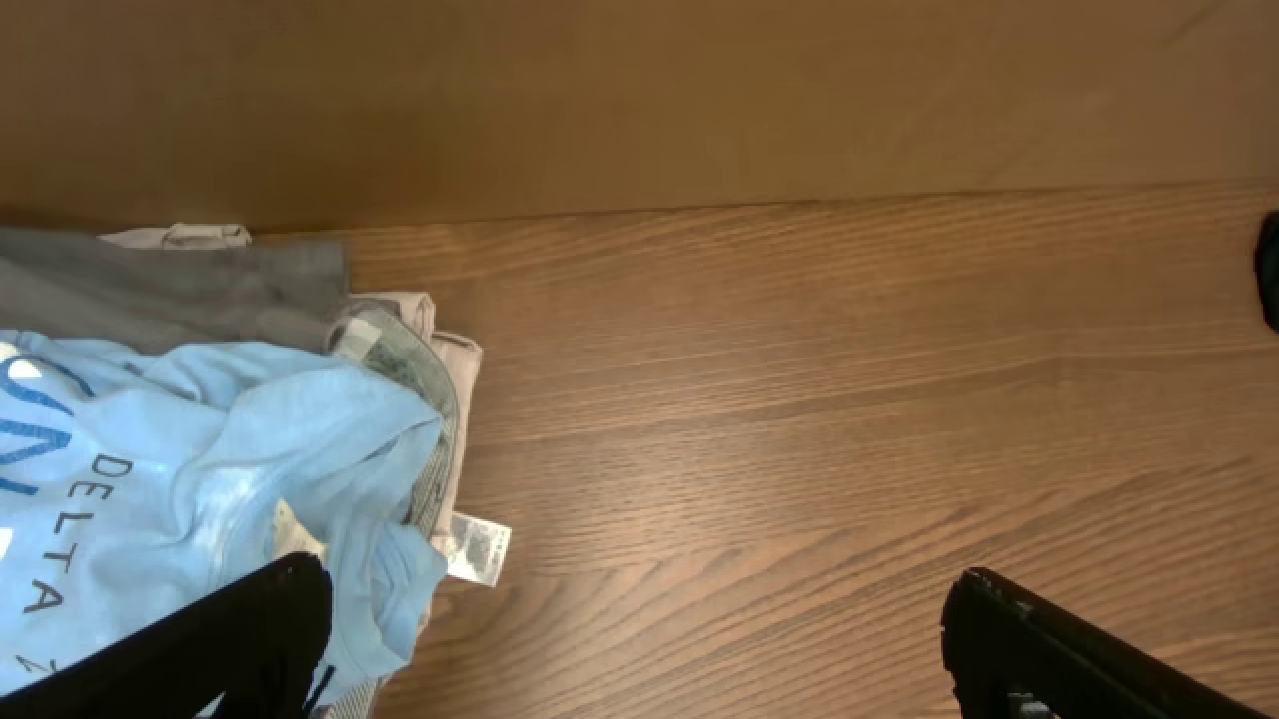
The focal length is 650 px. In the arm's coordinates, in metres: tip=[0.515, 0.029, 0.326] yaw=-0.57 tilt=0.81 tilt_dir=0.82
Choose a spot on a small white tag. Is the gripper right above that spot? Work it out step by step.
Small white tag: pixel (476, 542)
Spot straight below the gripper: (536, 589)
Offset right in the picture ≈ -0.038 m
Offset up in the picture ≈ 0.027 m
Picture right, in the arm's axes = (cos(yaw), sin(yaw)) = (cos(-0.57), sin(-0.57)) = (0.842, -0.540)
Picture up, in the arm's axes = (-sin(yaw), cos(yaw)) = (0.540, 0.842)
Move = offset right × picture right + offset up × picture up = -0.038 × (0.842, -0.540) + 0.027 × (0.540, 0.842) = (-0.017, 0.043) m
New position = tip + move = (0.515, 0.029) + (-0.017, 0.043) = (0.498, 0.072) m
Distance to move = √((-0.017)² + 0.043²) = 0.046 m
Lined up (within 0.02 m)? 0.046 ≥ 0.02, so no
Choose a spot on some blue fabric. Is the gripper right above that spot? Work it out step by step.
Blue fabric: pixel (156, 446)
Spot straight below the gripper: (536, 589)
Offset right in the picture ≈ -0.174 m
Offset up in the picture ≈ 0.056 m
Picture right, in the arm's axes = (cos(yaw), sin(yaw)) = (cos(-0.57), sin(-0.57)) = (0.842, -0.540)
Picture up, in the arm's axes = (-sin(yaw), cos(yaw)) = (0.540, 0.842)
Move = offset right × picture right + offset up × picture up = -0.174 × (0.842, -0.540) + 0.056 × (0.540, 0.842) = (-0.116, 0.141) m
New position = tip + move = (0.515, 0.029) + (-0.116, 0.141) = (0.399, 0.170) m
Distance to move = √((-0.116)² + 0.141²) = 0.183 m
Lined up (within 0.02 m)? 0.183 ≥ 0.02, so no
